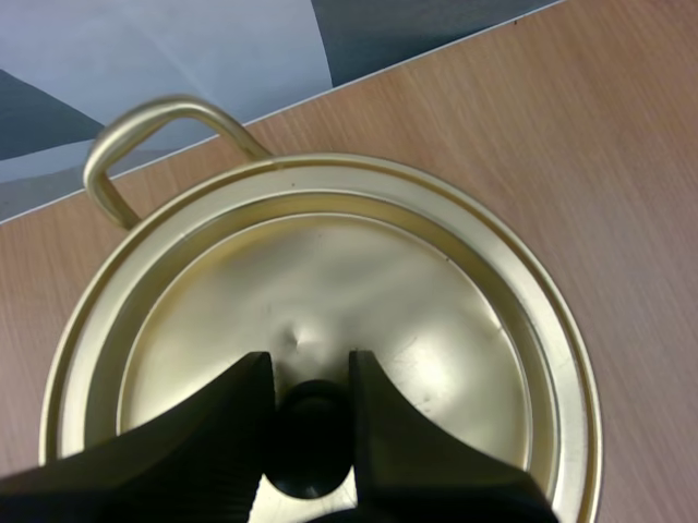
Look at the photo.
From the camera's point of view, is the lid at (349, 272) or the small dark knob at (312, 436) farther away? the lid
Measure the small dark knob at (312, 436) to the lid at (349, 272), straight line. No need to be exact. around 6 cm
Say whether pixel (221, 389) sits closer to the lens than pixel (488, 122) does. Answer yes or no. yes
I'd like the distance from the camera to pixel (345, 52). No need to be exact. around 21 cm
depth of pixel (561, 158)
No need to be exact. around 21 cm
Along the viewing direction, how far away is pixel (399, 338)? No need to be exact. around 15 cm
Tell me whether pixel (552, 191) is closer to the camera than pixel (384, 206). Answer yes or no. no
